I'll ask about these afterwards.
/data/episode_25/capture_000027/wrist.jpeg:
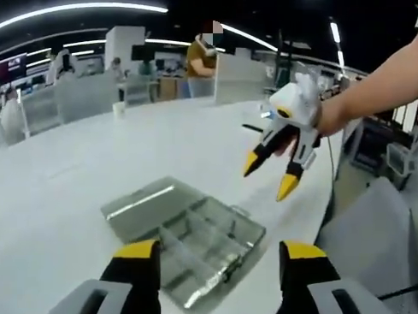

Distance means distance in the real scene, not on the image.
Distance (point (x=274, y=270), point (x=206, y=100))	132.8 centimetres.
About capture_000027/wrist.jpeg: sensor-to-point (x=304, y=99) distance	23.2 centimetres.
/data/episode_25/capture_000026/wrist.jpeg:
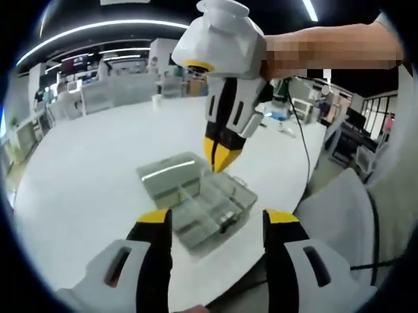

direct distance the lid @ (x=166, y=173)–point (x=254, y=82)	27.0 centimetres.
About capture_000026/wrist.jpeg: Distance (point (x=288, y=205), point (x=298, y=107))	114.1 centimetres.
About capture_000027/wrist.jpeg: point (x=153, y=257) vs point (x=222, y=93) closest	Point (x=153, y=257).
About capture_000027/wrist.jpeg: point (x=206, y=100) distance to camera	139.3 centimetres.
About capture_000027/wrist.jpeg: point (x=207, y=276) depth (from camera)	19.6 centimetres.
